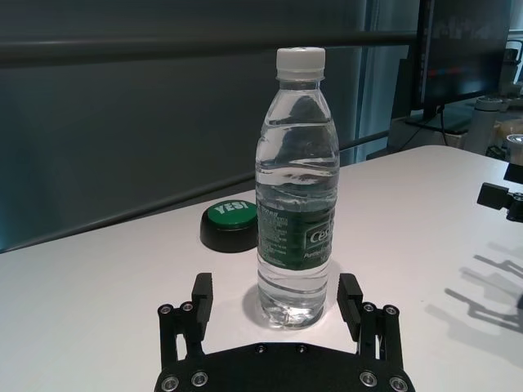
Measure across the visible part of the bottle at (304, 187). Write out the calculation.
Real size ~ 5.8 cm
Edge pixels: (256, 187), (337, 187)
Size in pixels = 337 - 256 = 81 px
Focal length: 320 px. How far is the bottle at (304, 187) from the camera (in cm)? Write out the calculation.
Depth = focal length * real size / size in pixels = 320 * 5.8 / 81 = 22.9 cm
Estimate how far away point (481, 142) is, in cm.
95.3
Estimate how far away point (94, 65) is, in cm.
70.3
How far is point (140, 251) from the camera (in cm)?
38.0
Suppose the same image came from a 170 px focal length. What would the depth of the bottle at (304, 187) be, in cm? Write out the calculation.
Depth = focal length * real size / size in pixels = 170 * 5.8 / 81 = 12.2 cm
